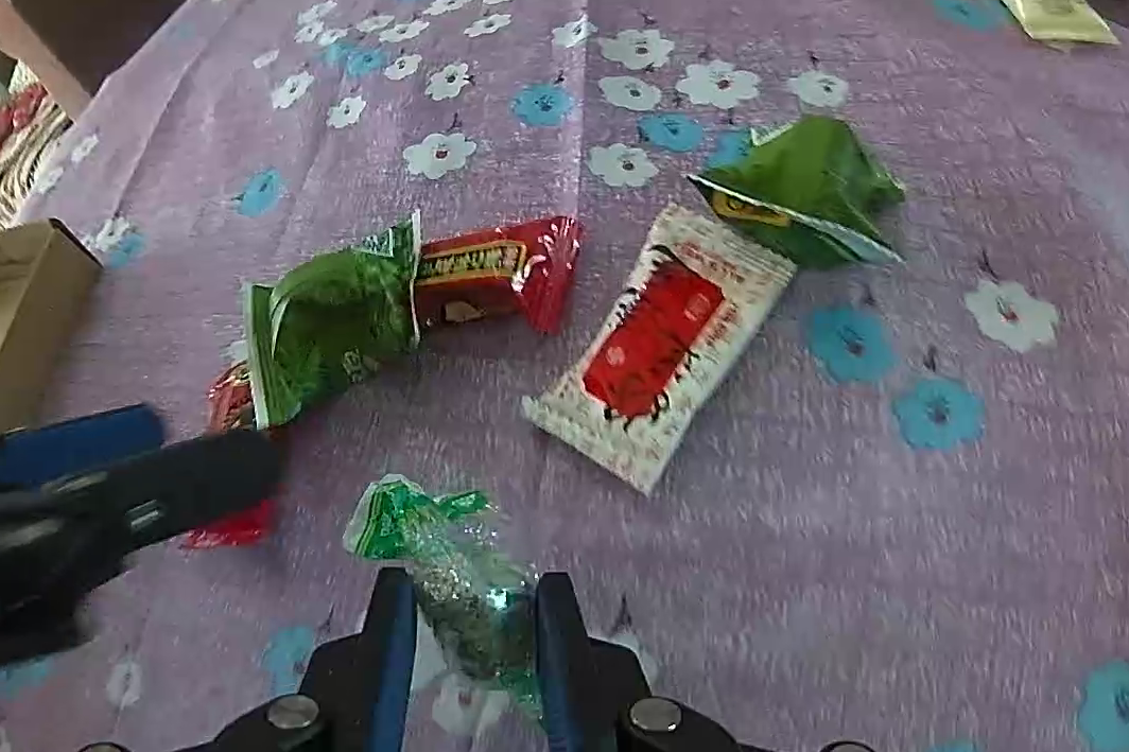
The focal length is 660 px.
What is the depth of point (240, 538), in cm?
17.1
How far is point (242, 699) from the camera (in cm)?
16.2
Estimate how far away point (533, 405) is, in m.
0.156
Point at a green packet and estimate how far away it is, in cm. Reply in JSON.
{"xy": [325, 327], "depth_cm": 16.9}
